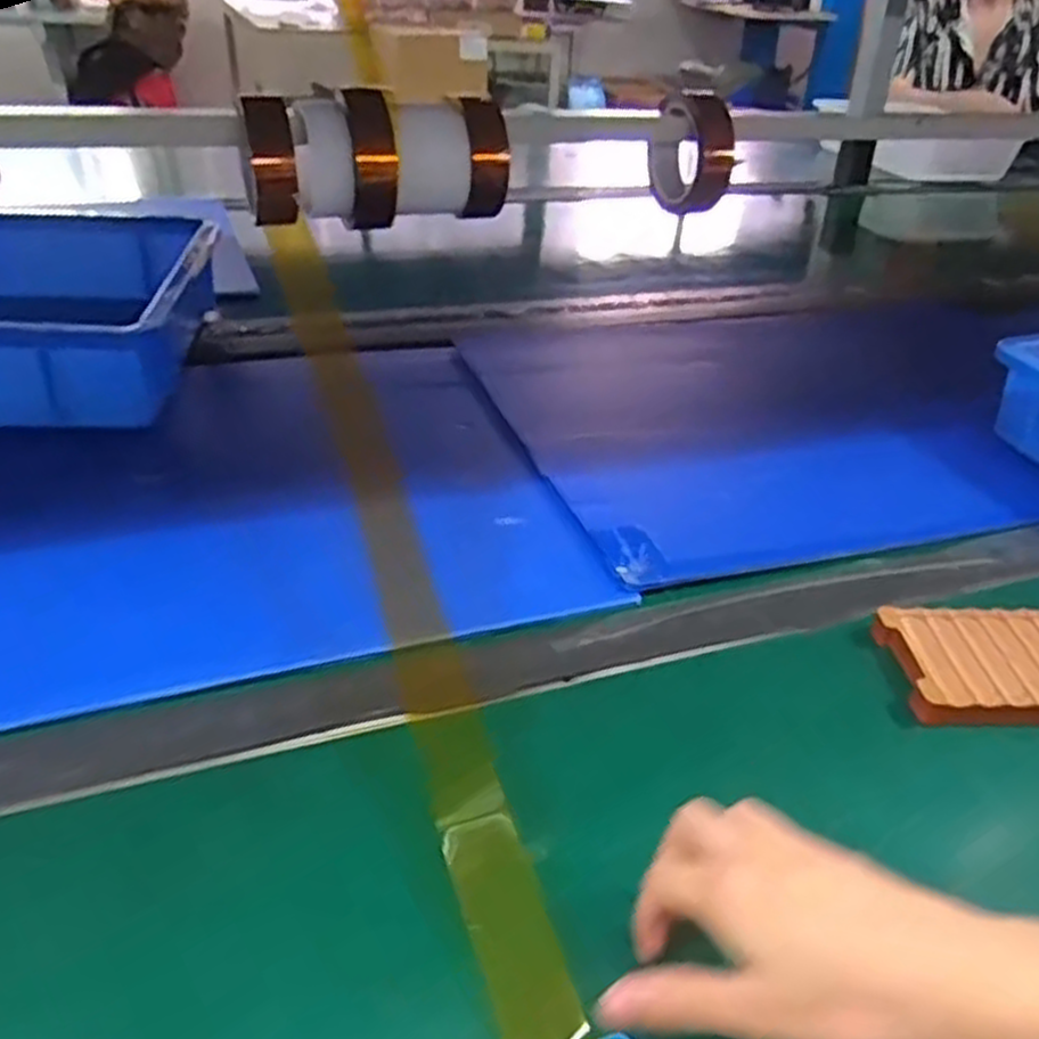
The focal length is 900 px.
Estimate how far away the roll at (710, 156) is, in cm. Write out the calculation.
Endpoints: (689, 90), (689, 214)
True size: about 11.0 cm
Apparent size = 214 - 90 = 124 px
Depth = focal length * true size / apparent size = 900 * 11.0 / 124 = 79.8 cm
